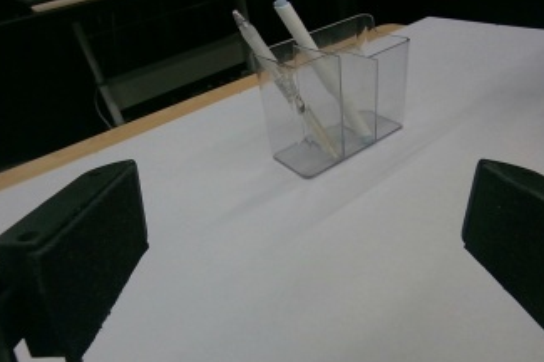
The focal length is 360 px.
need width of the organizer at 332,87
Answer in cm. Edge to edge, the organizer at 332,87 spans 13.3 cm.
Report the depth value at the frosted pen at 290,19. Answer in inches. The distance between the lens and the frosted pen at 290,19 is 11.8 in.
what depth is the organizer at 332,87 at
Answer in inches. Along the camera's viewing axis, the organizer at 332,87 is 11.3 in out.
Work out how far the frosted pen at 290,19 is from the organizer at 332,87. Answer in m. The distance of the frosted pen at 290,19 from the organizer at 332,87 is about 0.070 m.
